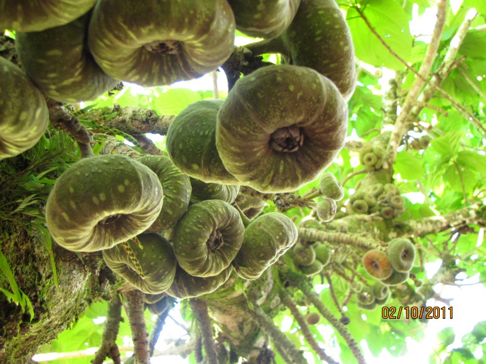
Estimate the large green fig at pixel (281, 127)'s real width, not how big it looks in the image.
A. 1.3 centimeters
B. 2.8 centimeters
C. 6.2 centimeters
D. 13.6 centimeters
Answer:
C
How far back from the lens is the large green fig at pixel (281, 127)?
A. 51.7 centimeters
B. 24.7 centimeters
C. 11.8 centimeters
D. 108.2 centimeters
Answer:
B
